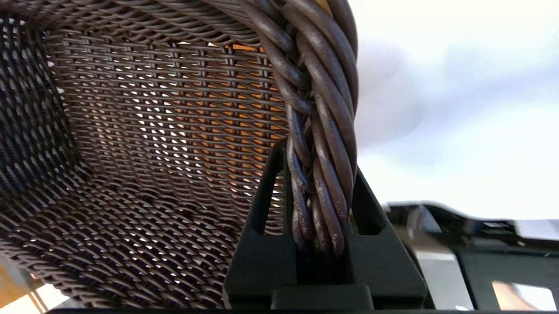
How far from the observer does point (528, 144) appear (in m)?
0.349

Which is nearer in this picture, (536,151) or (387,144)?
(536,151)

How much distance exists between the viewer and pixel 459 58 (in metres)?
0.366

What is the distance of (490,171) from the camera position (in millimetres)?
384

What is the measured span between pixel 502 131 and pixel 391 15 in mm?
216

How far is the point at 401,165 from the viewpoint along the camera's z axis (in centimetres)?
45.9

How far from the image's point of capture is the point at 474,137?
384 millimetres

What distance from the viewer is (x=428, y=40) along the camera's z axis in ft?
1.254

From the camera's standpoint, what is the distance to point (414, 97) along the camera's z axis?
0.417 m

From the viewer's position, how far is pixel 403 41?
40.3cm

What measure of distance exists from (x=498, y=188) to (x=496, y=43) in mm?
189

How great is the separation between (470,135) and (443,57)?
0.372 ft

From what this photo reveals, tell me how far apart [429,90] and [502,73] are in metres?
0.084

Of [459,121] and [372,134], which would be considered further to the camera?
[372,134]

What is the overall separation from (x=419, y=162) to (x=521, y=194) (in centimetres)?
13.0

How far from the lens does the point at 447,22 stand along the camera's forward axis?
1.188ft

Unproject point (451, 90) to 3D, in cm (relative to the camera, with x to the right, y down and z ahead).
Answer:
(23.4, -9.1, 38.4)

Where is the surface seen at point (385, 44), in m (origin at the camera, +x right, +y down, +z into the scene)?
(0.157, -0.169, 0.419)

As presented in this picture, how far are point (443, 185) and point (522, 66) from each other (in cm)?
18.3

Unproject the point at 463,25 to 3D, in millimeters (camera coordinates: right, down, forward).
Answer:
(230, -166, 351)

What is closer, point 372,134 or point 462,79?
point 462,79
